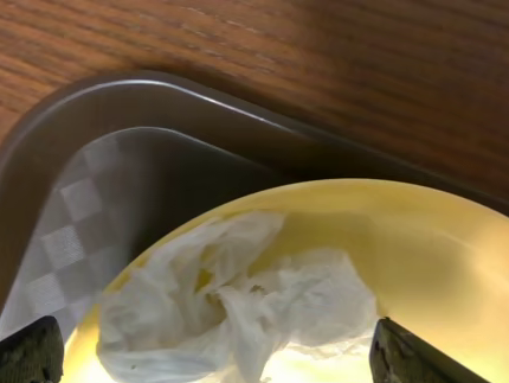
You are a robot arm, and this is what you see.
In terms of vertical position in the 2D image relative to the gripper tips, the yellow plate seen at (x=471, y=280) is further up.
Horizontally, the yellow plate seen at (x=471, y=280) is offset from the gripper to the right.
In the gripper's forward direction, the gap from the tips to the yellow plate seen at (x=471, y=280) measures 28 millimetres.
